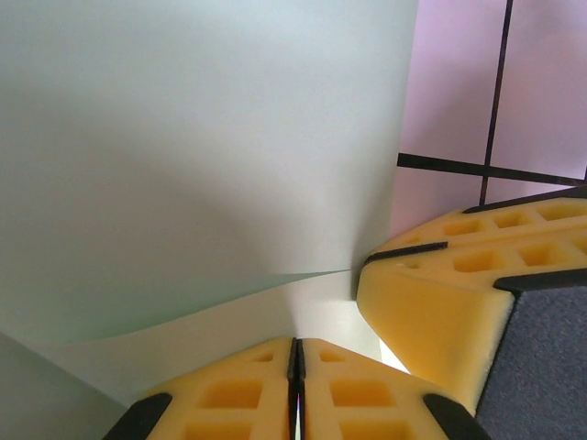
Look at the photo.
Which would the camera see as farther away: pixel column 547, row 37 or pixel column 349, row 245? pixel column 547, row 37
ok so pixel column 282, row 289 and pixel column 441, row 133, which one is further away from the camera in this shot pixel column 441, row 133
Pixel column 348, row 242 and pixel column 255, row 134: which of them is farther from the lens? pixel column 348, row 242
